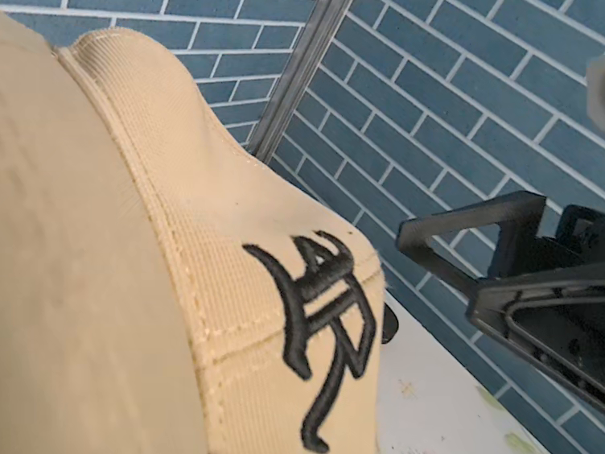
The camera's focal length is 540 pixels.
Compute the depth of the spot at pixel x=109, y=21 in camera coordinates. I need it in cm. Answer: 51.2 cm.
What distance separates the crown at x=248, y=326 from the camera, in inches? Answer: 4.2 in.
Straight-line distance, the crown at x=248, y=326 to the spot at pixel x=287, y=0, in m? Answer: 0.677 m.
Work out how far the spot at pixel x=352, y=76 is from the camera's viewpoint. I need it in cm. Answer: 78.7 cm.
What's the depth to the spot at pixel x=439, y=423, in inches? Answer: 26.4 in.
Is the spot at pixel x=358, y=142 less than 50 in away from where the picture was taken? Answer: Yes.
